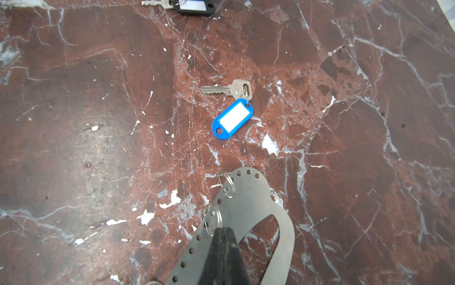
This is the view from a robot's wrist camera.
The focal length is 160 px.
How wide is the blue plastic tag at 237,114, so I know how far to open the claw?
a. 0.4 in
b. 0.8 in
b
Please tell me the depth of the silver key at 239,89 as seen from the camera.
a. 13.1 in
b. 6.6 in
b
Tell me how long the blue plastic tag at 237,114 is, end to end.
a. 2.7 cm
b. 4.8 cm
b
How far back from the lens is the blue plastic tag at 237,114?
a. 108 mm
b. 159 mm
b
